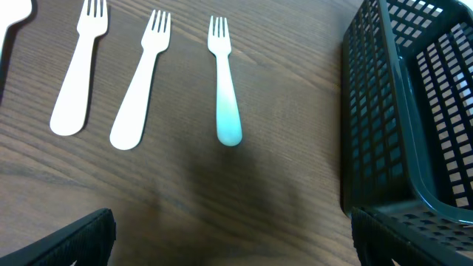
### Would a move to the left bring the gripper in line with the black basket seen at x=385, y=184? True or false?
false

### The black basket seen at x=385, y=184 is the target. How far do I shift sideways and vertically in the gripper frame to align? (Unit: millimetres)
Move 98 millimetres to the right and 27 millimetres down.

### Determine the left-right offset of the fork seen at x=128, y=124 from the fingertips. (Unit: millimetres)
That's 89 millimetres to the left.

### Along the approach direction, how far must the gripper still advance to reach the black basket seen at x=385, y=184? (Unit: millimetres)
The black basket seen at x=385, y=184 is 55 millimetres ahead.

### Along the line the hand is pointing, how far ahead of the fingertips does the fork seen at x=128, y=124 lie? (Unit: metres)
0.108 metres.

